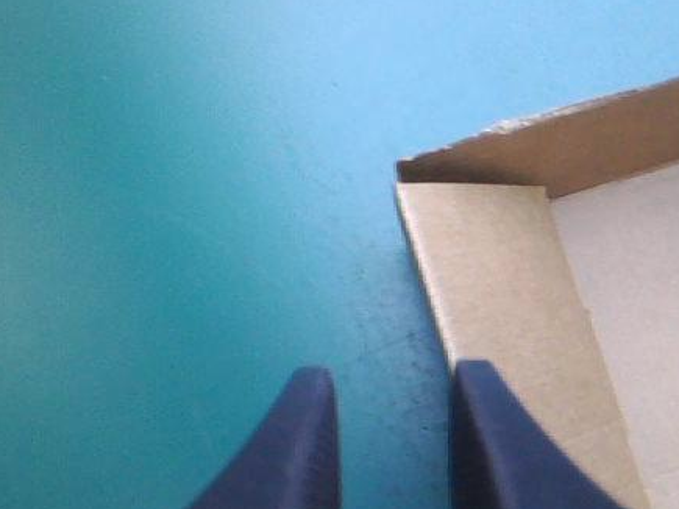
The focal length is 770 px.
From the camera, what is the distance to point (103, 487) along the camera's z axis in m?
0.400

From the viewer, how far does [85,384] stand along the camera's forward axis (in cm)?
41.2

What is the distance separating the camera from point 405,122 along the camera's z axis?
416mm

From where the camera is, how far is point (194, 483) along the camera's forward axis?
0.393m

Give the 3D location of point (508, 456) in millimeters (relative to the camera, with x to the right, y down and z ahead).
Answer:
(19, 23, 88)

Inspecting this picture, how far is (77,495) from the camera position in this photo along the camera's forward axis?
0.402 m

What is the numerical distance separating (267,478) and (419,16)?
38.1cm

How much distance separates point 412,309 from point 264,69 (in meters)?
0.160

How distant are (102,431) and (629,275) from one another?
273mm

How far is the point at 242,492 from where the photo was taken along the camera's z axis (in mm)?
83

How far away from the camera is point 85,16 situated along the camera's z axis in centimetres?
45.9

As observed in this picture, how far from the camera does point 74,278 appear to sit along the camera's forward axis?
1.392 feet

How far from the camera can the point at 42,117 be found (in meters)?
0.448

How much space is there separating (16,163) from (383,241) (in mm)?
211

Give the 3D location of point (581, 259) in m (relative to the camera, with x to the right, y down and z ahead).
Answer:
(0.117, 0.003, 0.369)

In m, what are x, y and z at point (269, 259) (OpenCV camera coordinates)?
(-0.037, 0.003, 0.411)

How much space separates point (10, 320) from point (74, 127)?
0.364ft

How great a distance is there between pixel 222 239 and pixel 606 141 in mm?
208
